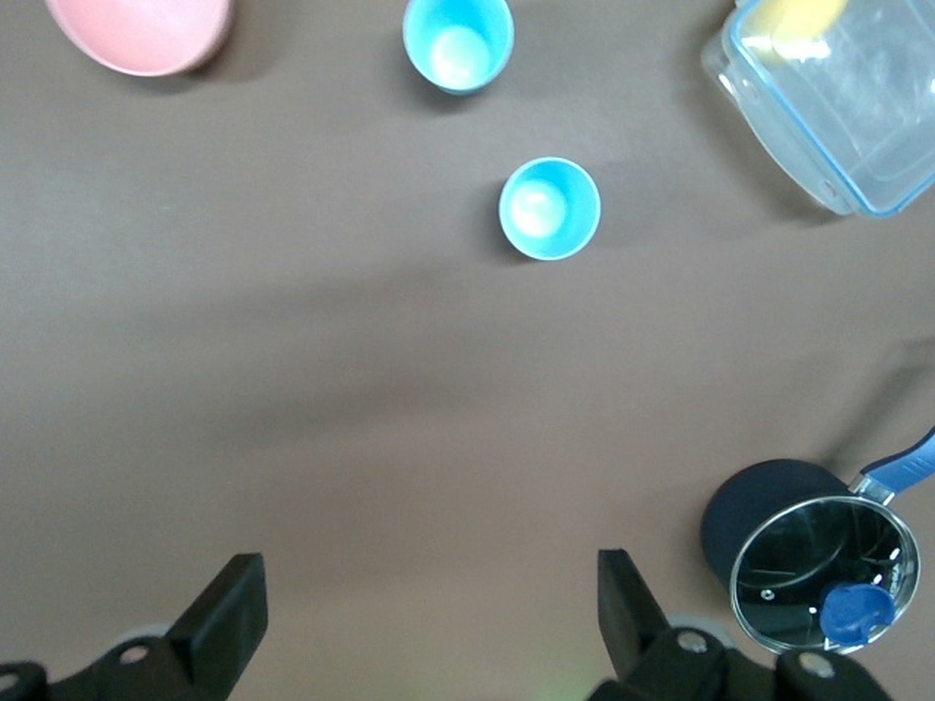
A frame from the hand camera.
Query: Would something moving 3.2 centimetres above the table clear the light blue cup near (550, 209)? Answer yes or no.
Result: no
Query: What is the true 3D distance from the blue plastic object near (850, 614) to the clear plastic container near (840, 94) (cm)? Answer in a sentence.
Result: It's about 42.2 centimetres.
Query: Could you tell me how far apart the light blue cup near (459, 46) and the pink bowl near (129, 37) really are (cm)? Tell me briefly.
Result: 26.9 centimetres
